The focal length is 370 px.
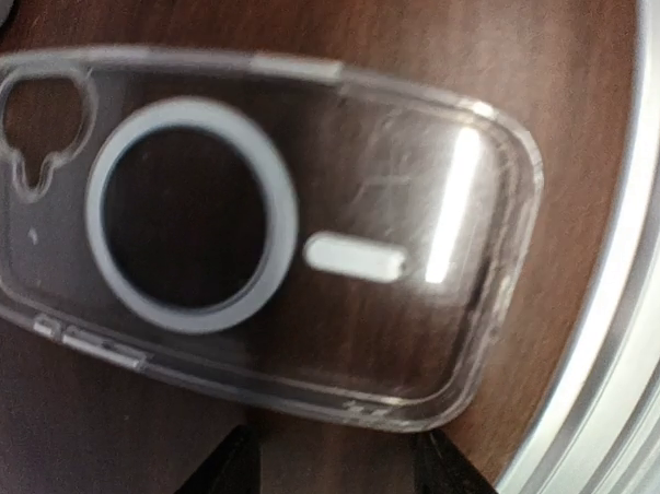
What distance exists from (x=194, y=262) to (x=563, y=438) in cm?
11.9

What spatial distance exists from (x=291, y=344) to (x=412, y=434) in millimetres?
42

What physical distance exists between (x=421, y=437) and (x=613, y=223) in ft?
0.25

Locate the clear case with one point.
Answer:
[249, 234]

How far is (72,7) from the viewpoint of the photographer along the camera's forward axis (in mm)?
70

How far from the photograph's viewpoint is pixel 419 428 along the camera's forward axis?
90mm

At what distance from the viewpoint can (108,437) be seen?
10.0 centimetres

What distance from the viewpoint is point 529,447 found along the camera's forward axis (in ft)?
0.29

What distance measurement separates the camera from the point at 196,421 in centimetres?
9.4

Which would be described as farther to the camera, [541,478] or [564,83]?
[541,478]

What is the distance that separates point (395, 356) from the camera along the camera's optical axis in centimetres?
8.5

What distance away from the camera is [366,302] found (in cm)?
8.3

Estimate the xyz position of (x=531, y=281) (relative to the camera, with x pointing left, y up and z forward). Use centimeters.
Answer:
(-4.8, -0.8, 7.9)

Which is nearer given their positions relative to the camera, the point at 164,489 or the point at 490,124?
the point at 490,124

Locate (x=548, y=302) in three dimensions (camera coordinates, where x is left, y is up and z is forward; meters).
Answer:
(-0.054, -0.013, 0.080)

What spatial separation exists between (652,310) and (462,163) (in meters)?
0.07

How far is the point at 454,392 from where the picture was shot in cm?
8.7
